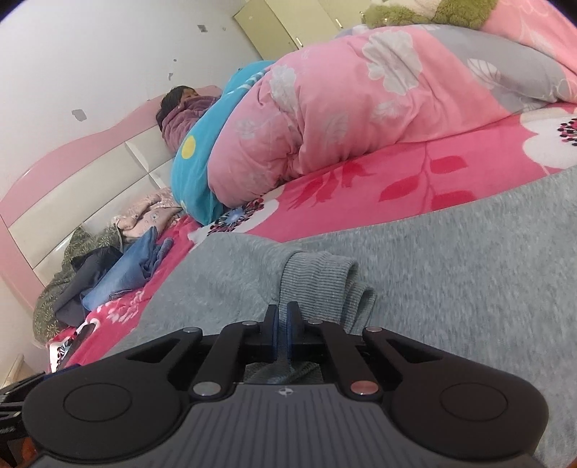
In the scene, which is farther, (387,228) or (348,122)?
(348,122)

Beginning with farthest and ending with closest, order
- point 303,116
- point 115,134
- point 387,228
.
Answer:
1. point 115,134
2. point 303,116
3. point 387,228

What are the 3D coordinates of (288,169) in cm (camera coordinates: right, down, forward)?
(0.4, -14.2, 48.0)

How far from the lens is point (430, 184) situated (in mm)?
253

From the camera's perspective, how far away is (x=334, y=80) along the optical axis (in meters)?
0.336

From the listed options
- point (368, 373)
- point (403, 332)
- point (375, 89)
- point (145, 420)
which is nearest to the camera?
point (145, 420)

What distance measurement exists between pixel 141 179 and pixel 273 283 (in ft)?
3.575

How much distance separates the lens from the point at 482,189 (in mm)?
199

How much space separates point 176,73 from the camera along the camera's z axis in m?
1.283

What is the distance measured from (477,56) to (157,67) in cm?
160.8

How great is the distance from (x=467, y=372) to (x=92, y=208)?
113.4 centimetres

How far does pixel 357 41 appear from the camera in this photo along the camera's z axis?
0.321 meters

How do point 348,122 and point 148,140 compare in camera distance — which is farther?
point 148,140

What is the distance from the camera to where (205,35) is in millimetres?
1461

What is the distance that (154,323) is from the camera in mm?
216

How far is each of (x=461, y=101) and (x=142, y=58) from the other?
1615 mm

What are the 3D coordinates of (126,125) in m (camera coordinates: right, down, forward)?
(-0.745, -0.567, 1.001)

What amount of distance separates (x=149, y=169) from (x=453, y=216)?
117.6 cm

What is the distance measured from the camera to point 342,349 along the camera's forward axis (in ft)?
0.254

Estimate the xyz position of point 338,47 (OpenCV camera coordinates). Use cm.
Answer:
(8.4, -31.8, 33.7)

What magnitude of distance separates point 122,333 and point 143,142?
1010mm

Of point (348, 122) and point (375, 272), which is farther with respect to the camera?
point (348, 122)

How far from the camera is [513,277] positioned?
103 mm
